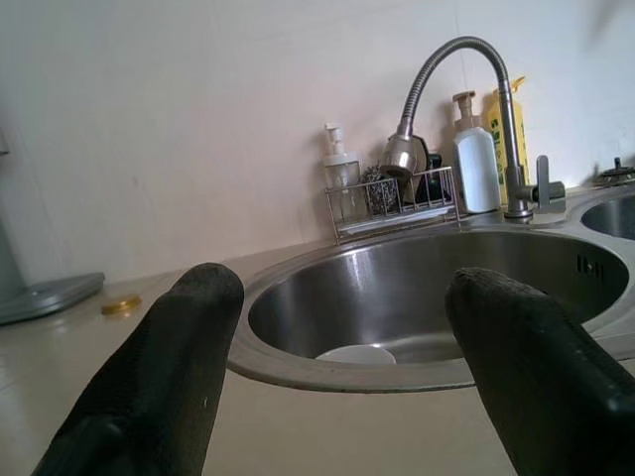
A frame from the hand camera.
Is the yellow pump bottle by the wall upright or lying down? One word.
Upright
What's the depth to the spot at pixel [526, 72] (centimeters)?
64.8 cm.
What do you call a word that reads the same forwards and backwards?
A palindrome
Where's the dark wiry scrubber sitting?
In the wire rack behind the sink
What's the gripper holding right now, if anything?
It isn't holding anything; the jaws are open and empty.
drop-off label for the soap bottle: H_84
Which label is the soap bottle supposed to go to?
The soap bottle goes to H_84.
